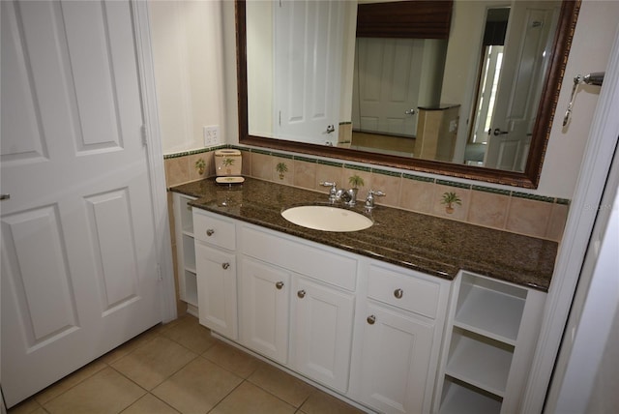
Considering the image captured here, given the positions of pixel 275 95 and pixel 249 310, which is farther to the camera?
pixel 275 95

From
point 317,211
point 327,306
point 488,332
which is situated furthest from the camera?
point 317,211

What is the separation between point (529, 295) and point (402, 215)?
645 millimetres

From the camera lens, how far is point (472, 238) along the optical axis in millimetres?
1573

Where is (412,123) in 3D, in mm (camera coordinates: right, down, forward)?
(466, -378, 1796)

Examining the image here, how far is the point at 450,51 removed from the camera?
165cm

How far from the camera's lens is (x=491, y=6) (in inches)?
60.6

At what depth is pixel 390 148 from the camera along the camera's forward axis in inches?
73.7

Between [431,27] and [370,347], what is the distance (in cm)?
135

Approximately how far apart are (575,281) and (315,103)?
148 centimetres

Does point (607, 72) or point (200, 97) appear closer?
point (607, 72)

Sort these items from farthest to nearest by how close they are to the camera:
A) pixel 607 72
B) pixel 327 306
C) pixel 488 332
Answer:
pixel 327 306
pixel 488 332
pixel 607 72

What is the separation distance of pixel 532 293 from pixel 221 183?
61.9 inches

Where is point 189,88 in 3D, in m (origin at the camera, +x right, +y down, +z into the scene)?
(-0.63, -0.62, 2.09)

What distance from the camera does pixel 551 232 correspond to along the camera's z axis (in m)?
1.56

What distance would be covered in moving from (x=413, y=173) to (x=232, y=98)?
3.76ft

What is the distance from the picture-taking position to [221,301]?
2.00 meters

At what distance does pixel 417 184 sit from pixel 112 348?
5.71ft

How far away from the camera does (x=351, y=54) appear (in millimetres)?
1941

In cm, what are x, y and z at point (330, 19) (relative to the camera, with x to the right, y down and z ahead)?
(11, -95, 201)

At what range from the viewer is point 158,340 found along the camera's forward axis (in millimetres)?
2176

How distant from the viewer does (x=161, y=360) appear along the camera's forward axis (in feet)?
6.66

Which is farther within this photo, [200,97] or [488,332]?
[200,97]
